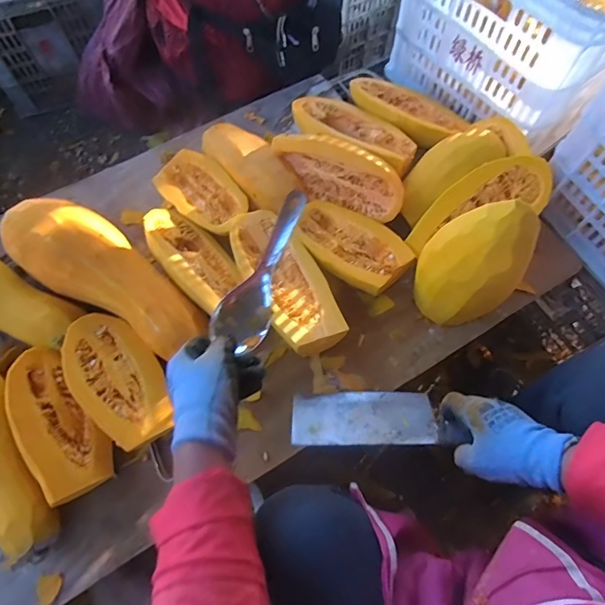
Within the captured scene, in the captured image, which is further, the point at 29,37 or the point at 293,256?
the point at 29,37

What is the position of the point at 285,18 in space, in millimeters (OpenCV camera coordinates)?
(-30, -506, 782)

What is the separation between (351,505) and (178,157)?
60.7 centimetres

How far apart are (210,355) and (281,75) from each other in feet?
2.12

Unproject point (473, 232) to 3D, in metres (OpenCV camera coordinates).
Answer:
(0.200, -0.082, 0.513)

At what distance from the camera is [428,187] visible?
694 mm

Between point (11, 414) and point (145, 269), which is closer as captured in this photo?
point (11, 414)

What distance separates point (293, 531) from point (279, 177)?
20.02 inches

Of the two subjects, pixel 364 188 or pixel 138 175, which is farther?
pixel 138 175

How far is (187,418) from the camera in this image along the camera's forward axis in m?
0.41

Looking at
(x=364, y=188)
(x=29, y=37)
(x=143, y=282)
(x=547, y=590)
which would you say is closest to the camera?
(x=547, y=590)

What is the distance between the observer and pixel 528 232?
1.655ft

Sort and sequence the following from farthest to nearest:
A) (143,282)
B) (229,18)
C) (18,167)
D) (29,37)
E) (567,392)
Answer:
(18,167), (29,37), (229,18), (143,282), (567,392)

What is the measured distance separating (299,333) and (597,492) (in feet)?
1.20

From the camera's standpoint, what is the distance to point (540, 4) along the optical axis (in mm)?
579

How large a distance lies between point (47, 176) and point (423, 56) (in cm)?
95.6

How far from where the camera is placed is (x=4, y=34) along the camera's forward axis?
40.30 inches

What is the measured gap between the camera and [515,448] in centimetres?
46.0

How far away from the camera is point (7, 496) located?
529mm

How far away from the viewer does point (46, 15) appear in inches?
40.00

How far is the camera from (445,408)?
21.21 inches

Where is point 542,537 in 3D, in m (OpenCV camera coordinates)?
(0.224, 0.220, 0.411)

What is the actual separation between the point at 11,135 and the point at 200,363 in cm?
115.8
